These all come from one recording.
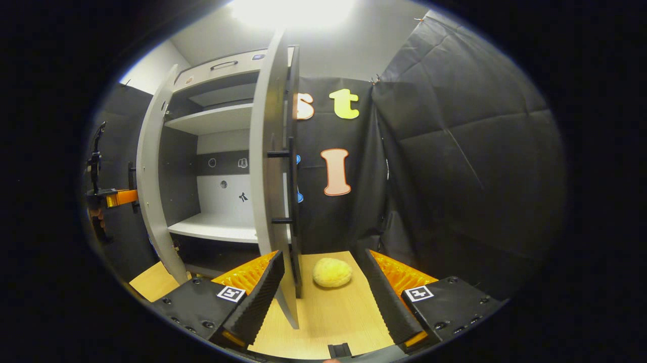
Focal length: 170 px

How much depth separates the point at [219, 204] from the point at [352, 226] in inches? The point at [352, 226] sits 17.2 inches further back.
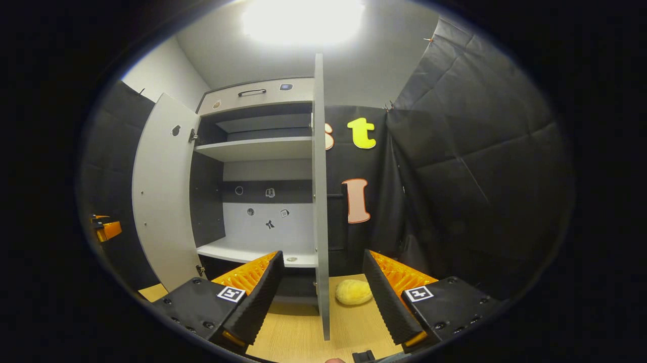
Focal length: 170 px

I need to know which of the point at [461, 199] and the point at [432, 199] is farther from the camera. The point at [432, 199] sits farther back.
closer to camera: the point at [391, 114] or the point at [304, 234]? The point at [304, 234] is closest.
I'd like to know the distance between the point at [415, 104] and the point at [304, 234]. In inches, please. Approximately 36.9 inches.
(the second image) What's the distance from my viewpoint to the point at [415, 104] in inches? Around 26.2 inches.
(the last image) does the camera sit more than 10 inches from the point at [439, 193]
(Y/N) Y
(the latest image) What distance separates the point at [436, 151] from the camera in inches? The point at [436, 151] sits about 22.3 inches away.
